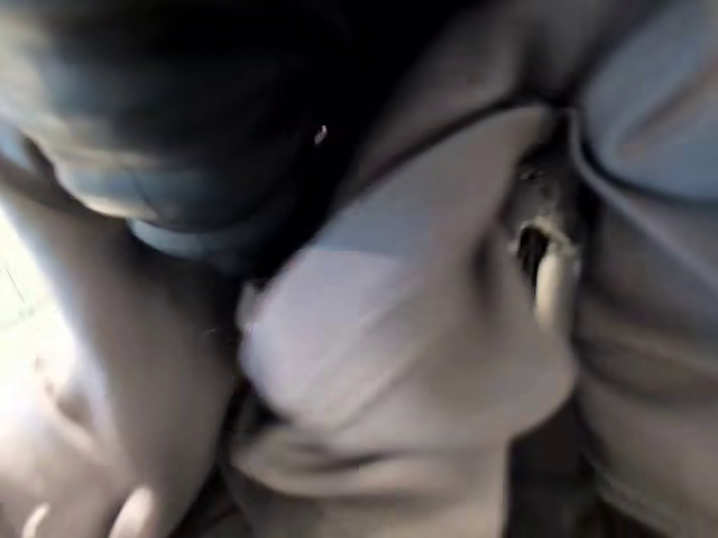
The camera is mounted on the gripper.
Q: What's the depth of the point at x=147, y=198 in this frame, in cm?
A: about 6 centimeters
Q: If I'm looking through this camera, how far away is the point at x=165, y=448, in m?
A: about 0.08 meters
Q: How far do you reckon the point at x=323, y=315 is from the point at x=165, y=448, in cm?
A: about 5 centimeters
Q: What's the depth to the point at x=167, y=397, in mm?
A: about 78 millimeters
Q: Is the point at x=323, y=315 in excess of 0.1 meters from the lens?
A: nope
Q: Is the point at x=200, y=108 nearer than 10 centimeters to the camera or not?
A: yep
